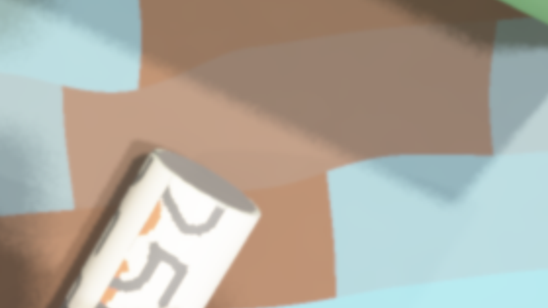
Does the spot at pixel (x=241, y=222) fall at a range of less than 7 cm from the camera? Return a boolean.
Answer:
false
